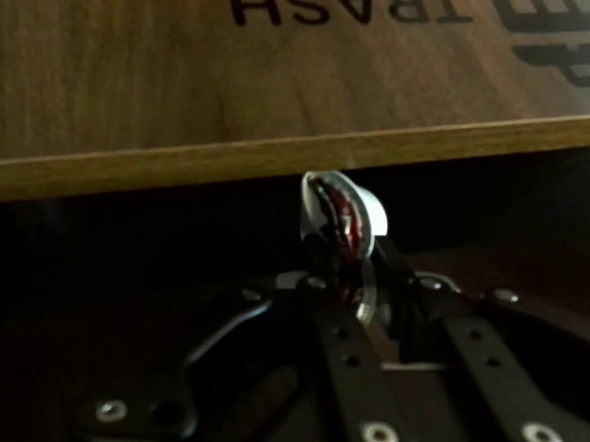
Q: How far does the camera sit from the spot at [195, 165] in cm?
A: About 12.0 centimetres.
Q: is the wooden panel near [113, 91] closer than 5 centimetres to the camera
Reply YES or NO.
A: NO.
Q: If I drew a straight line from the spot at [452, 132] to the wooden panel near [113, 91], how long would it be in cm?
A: About 9.7 centimetres.
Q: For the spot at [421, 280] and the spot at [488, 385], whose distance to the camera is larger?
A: The spot at [421, 280].
